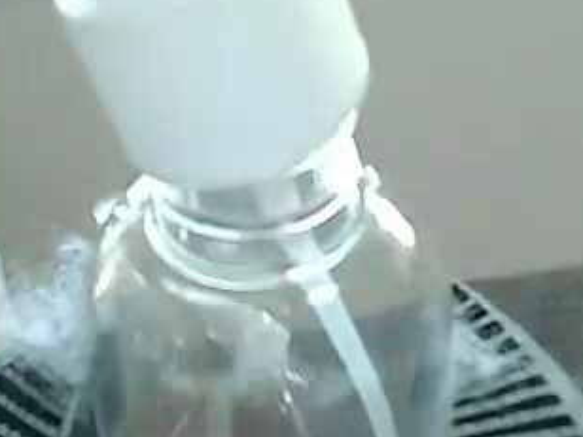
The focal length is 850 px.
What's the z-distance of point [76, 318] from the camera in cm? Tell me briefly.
10.6 cm or so.
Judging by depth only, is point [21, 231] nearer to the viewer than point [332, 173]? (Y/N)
N
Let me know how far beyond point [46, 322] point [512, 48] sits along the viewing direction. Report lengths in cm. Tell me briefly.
35.2 cm, approximately.
